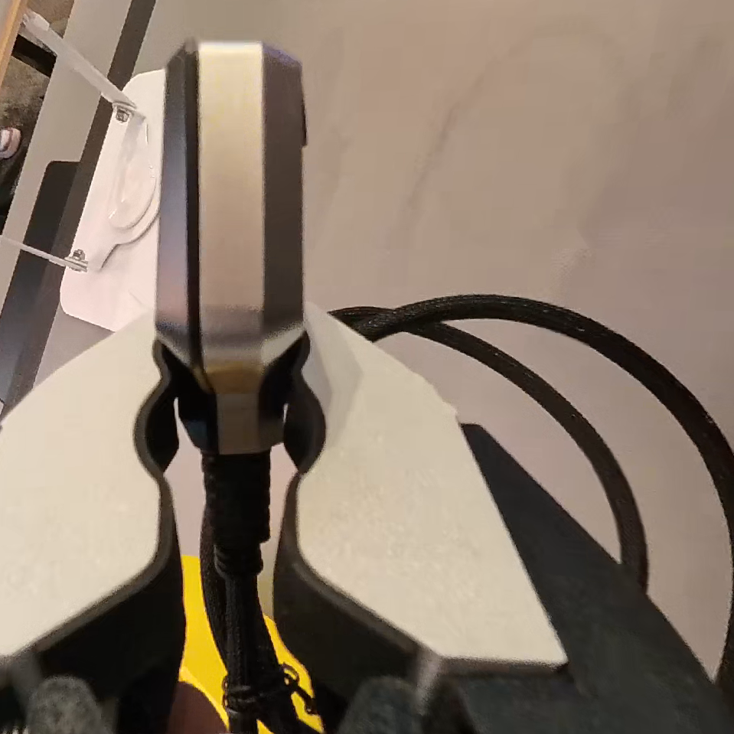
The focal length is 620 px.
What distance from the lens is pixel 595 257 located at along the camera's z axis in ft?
0.958

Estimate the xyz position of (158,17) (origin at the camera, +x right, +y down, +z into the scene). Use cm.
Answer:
(-19.6, -31.7, 53.2)

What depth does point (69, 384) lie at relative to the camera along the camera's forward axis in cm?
9.3

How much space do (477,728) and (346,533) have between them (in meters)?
0.024

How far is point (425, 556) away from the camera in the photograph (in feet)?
0.250

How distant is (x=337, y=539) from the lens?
76mm

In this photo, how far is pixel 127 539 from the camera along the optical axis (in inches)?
2.76

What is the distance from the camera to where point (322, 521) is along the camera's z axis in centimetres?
7.8

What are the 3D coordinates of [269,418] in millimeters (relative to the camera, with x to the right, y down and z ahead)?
(-19, 9, 107)

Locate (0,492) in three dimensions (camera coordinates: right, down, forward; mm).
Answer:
(-49, 17, 72)

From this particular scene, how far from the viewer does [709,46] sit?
0.287 m

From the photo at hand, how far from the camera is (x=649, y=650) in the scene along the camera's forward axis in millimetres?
71

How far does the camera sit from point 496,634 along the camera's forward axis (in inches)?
2.73
